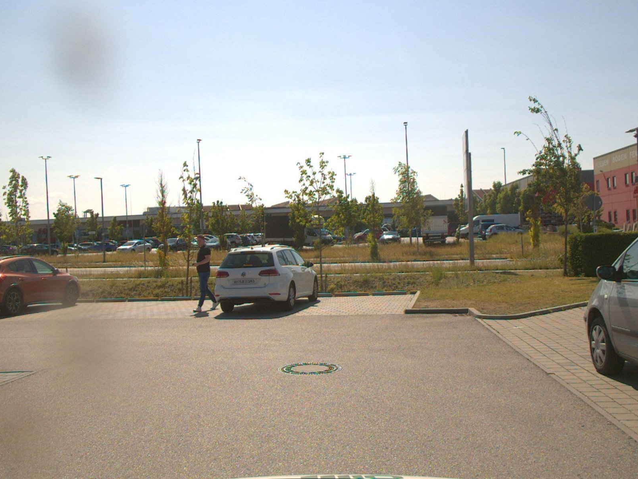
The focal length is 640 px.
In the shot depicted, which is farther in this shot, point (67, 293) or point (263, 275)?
point (67, 293)

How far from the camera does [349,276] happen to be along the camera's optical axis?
27156 millimetres

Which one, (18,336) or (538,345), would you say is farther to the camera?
(18,336)

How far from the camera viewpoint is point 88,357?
8925 mm

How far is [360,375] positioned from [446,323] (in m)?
4.60

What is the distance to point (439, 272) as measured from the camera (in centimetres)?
2609

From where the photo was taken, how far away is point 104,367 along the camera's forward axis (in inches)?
322

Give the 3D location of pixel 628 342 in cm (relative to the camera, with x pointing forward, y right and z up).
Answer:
(660, 316, -100)

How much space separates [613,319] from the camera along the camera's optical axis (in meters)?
6.86

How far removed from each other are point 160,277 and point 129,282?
134 cm

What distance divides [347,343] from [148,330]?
175 inches

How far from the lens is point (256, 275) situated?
14384 millimetres

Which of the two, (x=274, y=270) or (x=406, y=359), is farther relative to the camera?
(x=274, y=270)

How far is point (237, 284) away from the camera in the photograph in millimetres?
14437

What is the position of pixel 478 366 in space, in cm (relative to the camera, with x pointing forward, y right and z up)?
(764, 189, -143)

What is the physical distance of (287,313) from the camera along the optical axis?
14.3m

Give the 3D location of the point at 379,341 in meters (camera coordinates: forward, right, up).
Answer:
(9.60, 0.90, -1.45)

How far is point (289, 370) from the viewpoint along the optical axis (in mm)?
7629

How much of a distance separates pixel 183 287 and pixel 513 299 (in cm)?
1370

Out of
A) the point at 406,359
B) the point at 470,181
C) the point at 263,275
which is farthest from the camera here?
the point at 470,181

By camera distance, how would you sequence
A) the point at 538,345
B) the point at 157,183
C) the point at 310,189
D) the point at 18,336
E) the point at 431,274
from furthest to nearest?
the point at 157,183 > the point at 431,274 > the point at 310,189 > the point at 18,336 > the point at 538,345

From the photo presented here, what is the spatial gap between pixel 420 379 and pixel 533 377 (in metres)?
1.27

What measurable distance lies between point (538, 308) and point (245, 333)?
5.82 meters
